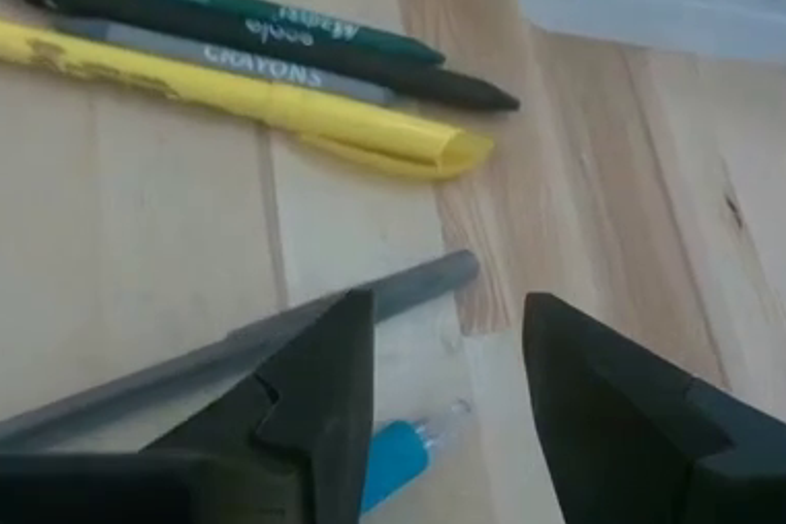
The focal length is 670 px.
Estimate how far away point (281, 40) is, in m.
0.181
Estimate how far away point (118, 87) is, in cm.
17.2
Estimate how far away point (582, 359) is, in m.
0.081
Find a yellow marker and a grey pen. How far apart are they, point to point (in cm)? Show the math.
Yellow marker: pixel (401, 145), depth ≈ 18.0 cm
Grey pen: pixel (104, 31), depth ≈ 17.0 cm
Difference across the image ≈ 8.1 cm
Depth difference = 18.0 − 17.0 = 1.0 cm
Total distance = √(difference across the image² + depth difference²) = √(8.1² + 1.0²) = 8.2 cm
